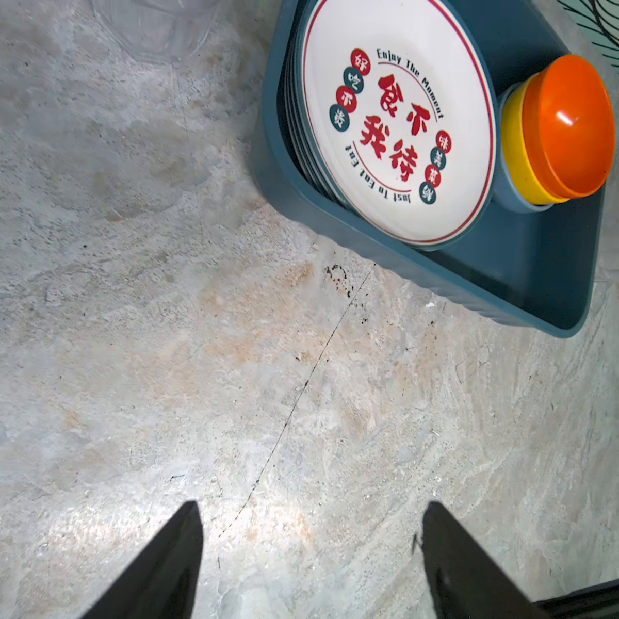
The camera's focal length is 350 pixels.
Along the approach direction, how far must the gripper still advance to reach the yellow bowl at (515, 145)? Reply in plain English.
=> Around 27.0 cm forward.
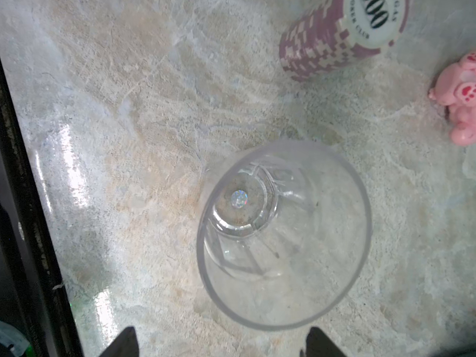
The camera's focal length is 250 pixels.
Along the approach direction, how far must the gripper still advance to reach the loose tumbler at (283, 233)? Reply in plain English.
=> Around 11.3 cm forward.
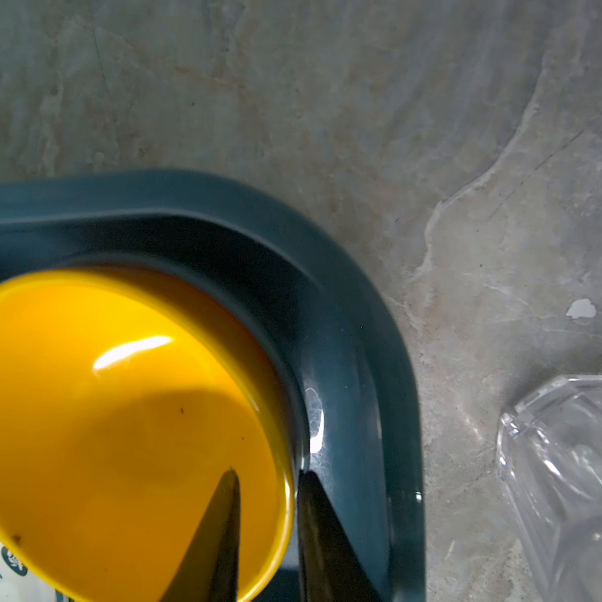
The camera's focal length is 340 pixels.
Along the approach direction, how far must the gripper still advance to reach the small glossy yellow plastic bowl at (96, 417)? Reply in plain English.
=> Around 4.0 cm forward.
